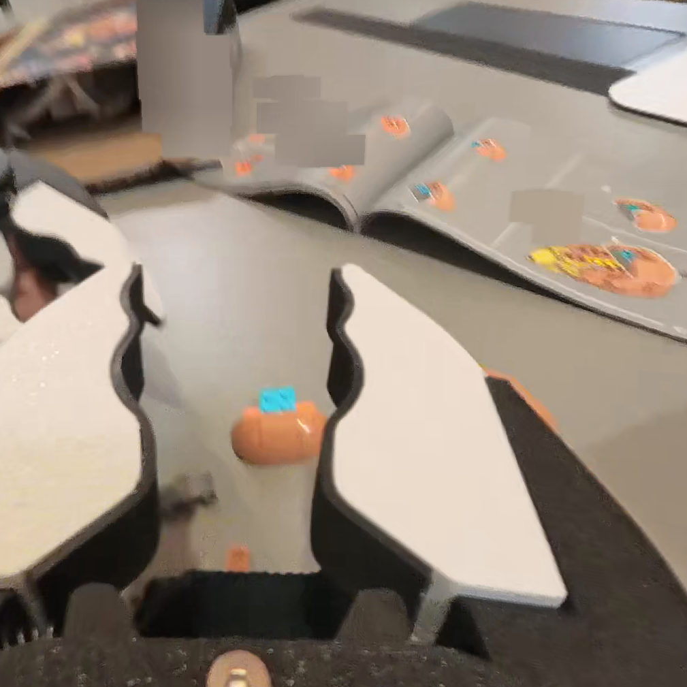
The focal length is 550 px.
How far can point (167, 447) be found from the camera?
0.250 meters

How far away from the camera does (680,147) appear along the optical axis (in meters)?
0.385

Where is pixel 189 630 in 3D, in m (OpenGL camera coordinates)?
(-0.057, -0.101, -0.196)

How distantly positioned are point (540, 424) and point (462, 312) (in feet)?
0.686

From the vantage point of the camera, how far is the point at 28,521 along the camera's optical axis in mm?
63

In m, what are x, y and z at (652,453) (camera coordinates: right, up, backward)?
(0.112, -0.040, -0.238)

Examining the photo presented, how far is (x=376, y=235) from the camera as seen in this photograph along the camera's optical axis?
0.352m

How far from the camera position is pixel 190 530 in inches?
8.71

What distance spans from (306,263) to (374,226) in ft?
0.177

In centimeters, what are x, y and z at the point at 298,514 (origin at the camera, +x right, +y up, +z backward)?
(-2.1, -6.7, -22.5)

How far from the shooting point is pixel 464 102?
470 mm

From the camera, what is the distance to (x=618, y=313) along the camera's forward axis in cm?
28.5

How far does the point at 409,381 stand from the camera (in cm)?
9.6

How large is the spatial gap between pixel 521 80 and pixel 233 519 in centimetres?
43.8

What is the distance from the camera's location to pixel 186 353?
0.954ft
